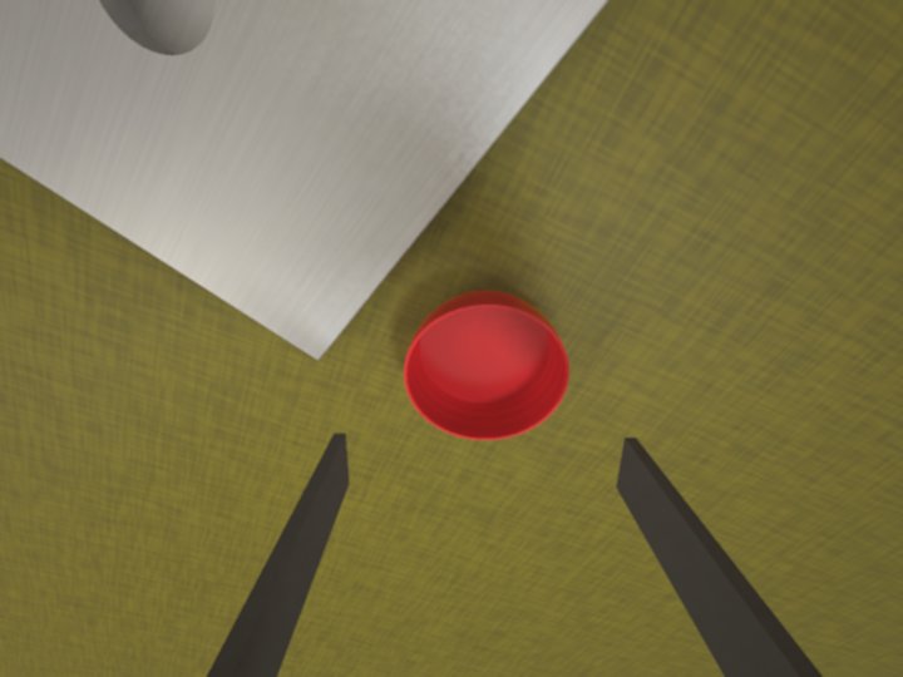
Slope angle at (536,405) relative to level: 82 degrees
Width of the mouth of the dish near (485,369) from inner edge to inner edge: 56 millimetres
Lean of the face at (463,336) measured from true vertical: 90 degrees
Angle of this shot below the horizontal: 60 degrees
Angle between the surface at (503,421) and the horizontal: 83 degrees
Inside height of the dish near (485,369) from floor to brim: 18 millimetres
